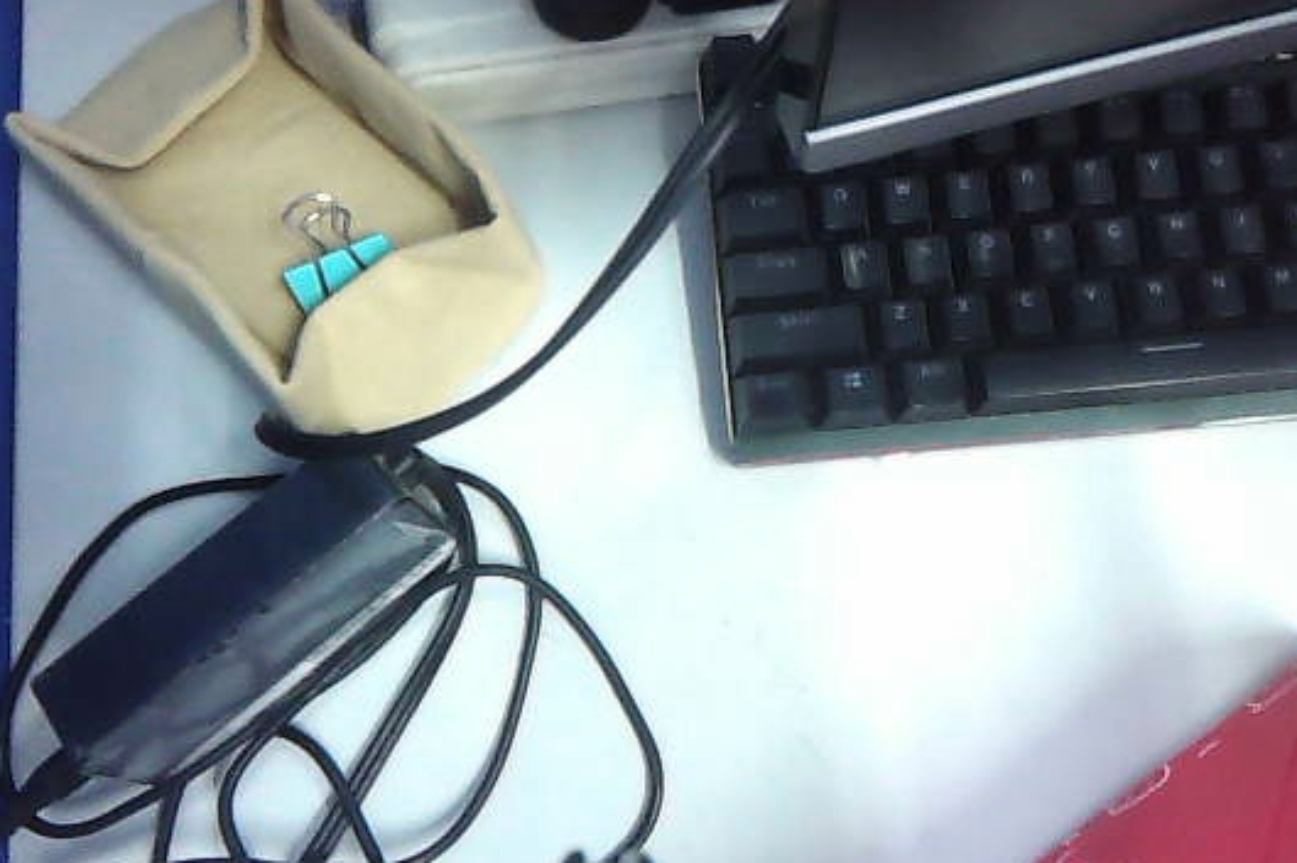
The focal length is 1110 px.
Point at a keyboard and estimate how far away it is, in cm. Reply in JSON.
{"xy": [1244, 241], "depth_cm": 33.5}
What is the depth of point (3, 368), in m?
0.36
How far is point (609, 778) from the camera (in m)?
0.34
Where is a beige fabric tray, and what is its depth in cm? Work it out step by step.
Position in the image: (251, 106)
Edge pixels: (145, 48), (472, 377)
Apparent size = sqrt((472 - 145)**2 + (377 - 48)**2) = 464 px
Real size ~ 15.6 cm
Distance = focal length * real size / apparent size = 1110 * 15.6 / 464 = 37.3 cm
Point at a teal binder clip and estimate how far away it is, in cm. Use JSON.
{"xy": [317, 278], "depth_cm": 34.5}
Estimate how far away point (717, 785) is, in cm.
33.5
